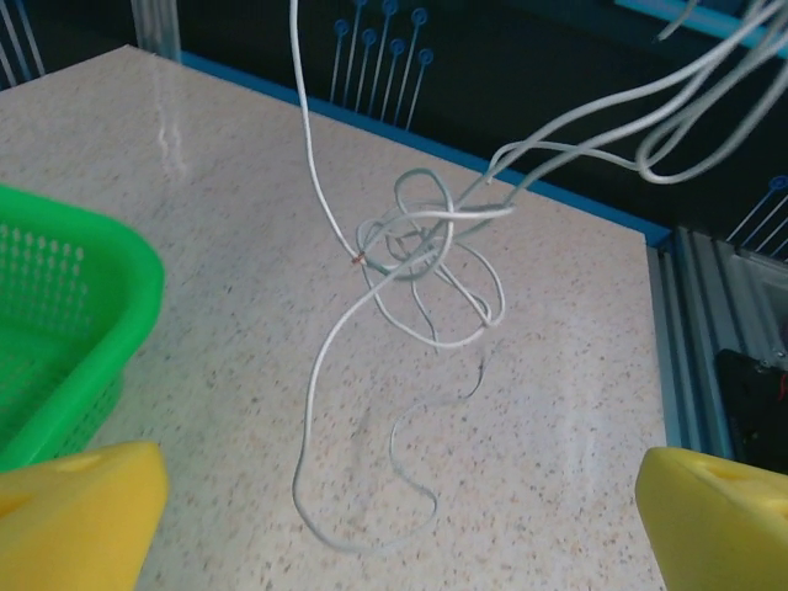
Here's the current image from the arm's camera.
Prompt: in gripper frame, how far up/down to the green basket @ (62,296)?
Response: Down 56 millimeters.

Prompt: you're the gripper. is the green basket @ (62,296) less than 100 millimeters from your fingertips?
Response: No.

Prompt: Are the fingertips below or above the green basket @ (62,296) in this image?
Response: Below.

